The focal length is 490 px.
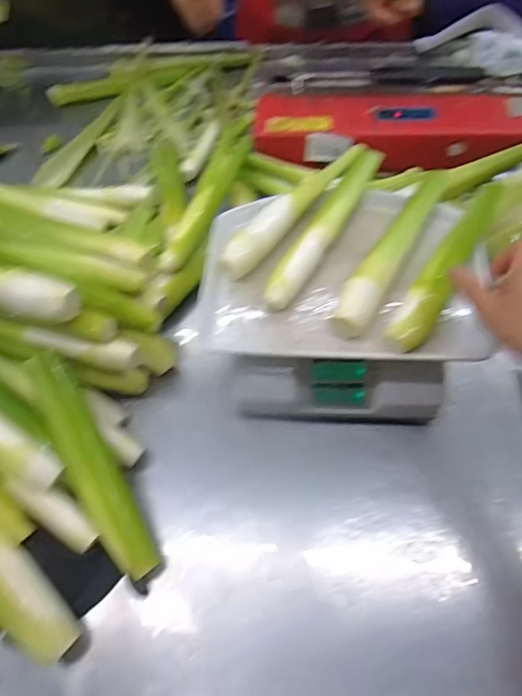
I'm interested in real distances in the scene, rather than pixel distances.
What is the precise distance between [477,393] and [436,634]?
0.835 feet

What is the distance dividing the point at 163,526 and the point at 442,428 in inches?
13.12

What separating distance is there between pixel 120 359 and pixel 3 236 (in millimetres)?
233

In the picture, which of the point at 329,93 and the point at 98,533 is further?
the point at 329,93

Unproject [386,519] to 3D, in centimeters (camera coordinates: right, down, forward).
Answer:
(13.6, 18.6, 52.1)

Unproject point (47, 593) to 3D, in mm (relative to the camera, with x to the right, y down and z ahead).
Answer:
(-204, 236, 472)

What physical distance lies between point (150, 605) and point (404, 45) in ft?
3.316

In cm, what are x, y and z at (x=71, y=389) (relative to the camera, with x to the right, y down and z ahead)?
(-20.0, 4.4, 52.8)

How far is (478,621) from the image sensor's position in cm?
47.2

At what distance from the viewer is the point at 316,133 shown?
73.4 cm

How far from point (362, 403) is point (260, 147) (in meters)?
0.437

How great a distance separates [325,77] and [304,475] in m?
0.601

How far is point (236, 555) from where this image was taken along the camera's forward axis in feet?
1.676

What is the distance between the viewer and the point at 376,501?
0.532 metres

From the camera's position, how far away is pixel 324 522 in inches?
20.56

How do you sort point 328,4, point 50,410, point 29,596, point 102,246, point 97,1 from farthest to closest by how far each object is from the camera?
point 97,1
point 328,4
point 102,246
point 50,410
point 29,596

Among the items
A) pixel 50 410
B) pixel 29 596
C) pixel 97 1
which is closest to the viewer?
pixel 29 596

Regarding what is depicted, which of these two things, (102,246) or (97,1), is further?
(97,1)

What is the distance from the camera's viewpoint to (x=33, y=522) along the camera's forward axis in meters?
0.518

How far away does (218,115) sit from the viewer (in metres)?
0.860

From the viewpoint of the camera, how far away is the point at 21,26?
1086 millimetres

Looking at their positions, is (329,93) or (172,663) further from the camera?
(329,93)

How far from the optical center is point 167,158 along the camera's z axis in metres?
0.806
